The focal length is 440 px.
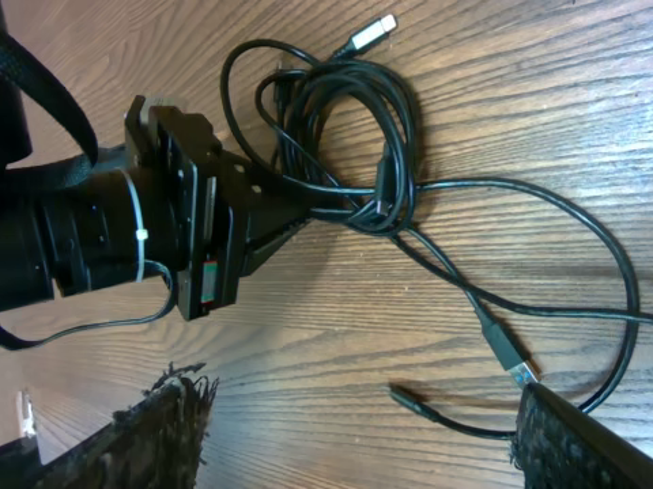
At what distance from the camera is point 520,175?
219 millimetres

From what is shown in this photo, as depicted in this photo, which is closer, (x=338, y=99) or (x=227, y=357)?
(x=338, y=99)

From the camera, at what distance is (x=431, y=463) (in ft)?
0.918

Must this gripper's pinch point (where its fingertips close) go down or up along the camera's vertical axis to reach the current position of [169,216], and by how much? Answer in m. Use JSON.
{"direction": "up", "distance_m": 0.047}

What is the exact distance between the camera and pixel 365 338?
0.989ft

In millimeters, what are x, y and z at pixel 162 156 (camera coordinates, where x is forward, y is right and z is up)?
(228, -81, 44)

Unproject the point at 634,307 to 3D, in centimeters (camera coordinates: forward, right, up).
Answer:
(19.1, 14.2, -2.9)

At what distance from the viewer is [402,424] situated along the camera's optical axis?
0.291 m

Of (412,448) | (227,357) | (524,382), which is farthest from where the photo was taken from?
(227,357)

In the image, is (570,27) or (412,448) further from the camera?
(412,448)

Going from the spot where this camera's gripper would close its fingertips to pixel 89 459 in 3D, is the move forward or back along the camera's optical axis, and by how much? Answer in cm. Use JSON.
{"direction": "back", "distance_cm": 3.0}

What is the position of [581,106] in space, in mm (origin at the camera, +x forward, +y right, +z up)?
(196, 120, 65)

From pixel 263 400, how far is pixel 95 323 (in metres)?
0.311

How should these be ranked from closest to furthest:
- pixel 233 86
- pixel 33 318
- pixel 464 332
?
pixel 464 332
pixel 233 86
pixel 33 318

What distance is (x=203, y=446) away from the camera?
18.13 inches

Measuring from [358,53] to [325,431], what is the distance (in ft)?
0.890

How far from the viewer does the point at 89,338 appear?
60.8cm

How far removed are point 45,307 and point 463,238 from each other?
2.241 ft

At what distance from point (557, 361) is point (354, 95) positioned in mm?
192

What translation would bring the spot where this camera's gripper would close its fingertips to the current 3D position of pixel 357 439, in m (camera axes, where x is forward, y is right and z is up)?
(0.225, 0.014, -0.107)

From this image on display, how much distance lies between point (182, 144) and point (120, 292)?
0.380 m

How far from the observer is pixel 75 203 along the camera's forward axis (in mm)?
193

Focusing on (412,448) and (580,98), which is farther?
(412,448)

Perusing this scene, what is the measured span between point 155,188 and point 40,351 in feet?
2.226

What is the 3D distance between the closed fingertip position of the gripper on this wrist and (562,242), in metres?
0.163

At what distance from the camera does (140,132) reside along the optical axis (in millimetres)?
256

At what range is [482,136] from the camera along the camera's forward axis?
0.229 m
